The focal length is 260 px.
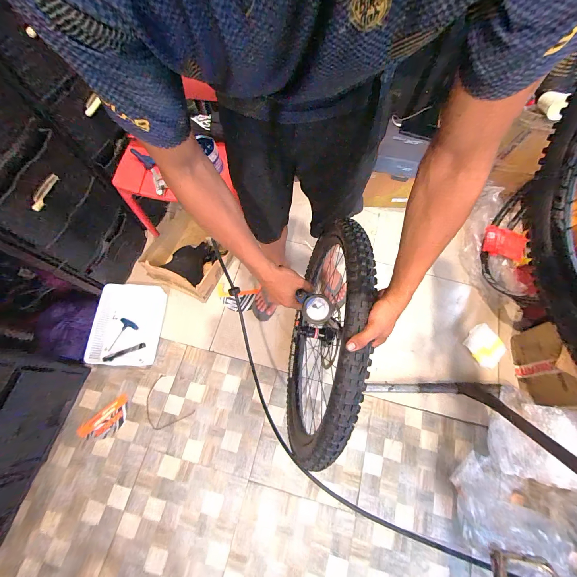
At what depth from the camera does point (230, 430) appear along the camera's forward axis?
1027 millimetres

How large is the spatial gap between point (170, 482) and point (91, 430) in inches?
14.48

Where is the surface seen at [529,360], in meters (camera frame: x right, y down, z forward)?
(0.954, 0.284, 1.050)

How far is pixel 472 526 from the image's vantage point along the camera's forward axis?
2.907 ft

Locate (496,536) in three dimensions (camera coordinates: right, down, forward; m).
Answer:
(0.644, 0.770, 0.822)

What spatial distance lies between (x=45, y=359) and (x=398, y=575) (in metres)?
1.404

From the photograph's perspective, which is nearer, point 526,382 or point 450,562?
point 450,562

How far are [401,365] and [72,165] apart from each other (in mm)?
1387

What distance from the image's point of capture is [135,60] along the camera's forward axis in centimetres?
22.3

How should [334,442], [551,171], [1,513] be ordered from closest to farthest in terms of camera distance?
[334,442] → [551,171] → [1,513]

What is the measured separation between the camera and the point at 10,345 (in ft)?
2.982

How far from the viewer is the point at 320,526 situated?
93.7 centimetres

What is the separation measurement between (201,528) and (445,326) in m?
1.243

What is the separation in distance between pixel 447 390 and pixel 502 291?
472mm

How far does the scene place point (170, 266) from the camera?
1223mm

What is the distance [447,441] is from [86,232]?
1565 millimetres

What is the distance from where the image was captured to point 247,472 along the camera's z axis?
983 mm

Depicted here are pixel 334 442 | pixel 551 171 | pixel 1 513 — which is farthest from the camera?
pixel 1 513

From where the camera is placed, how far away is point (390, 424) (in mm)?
1041

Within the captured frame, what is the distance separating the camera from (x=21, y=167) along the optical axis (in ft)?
2.272

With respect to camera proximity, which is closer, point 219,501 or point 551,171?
point 551,171

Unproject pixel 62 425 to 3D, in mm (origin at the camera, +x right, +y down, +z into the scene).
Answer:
(-886, 538, 1039)

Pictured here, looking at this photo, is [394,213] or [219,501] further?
[394,213]
